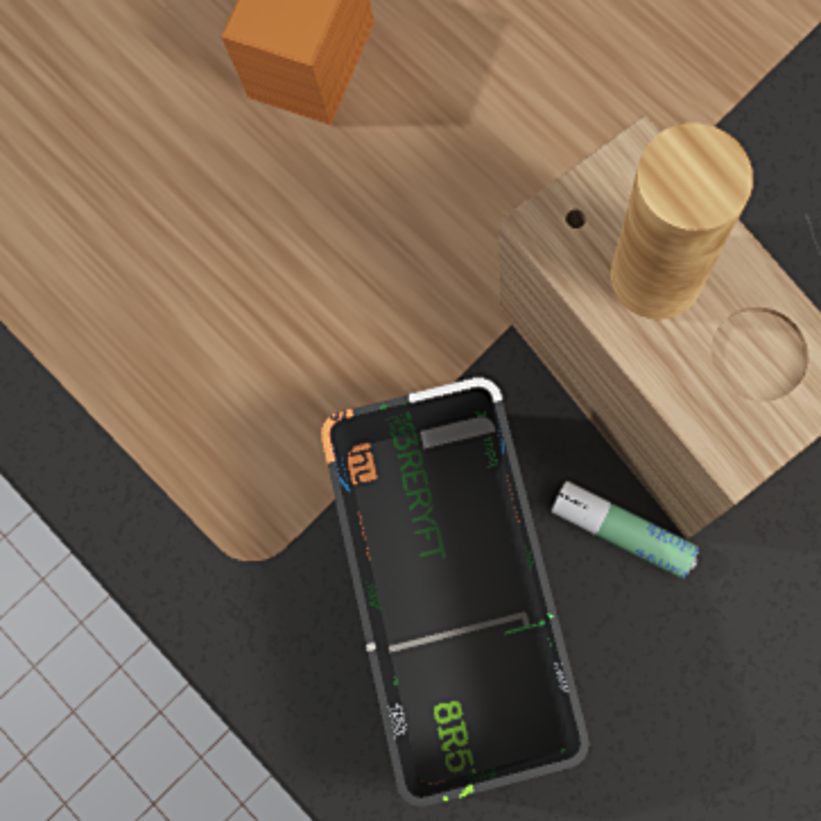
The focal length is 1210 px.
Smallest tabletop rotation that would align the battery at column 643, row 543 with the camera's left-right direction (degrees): 28°
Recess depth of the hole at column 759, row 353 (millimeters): 3 mm
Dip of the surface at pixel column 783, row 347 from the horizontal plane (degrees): 0°
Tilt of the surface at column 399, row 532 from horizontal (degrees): 0°
